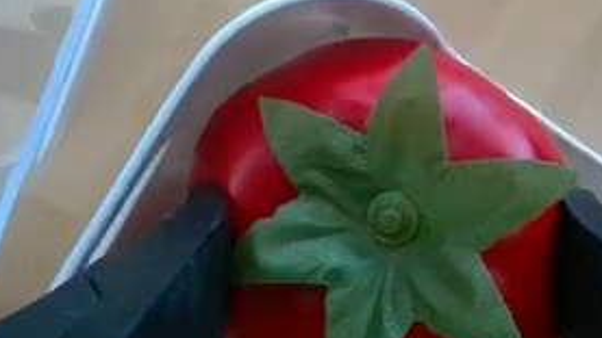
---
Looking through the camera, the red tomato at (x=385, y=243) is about 0.090 m away.
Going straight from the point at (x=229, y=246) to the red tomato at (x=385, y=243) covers 0.023 m.
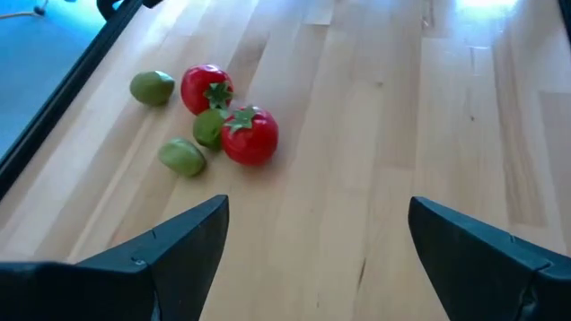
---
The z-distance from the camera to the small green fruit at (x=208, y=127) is 0.354 m.
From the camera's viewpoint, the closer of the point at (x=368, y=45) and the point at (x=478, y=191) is the point at (x=478, y=191).
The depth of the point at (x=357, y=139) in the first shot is 0.093 m.
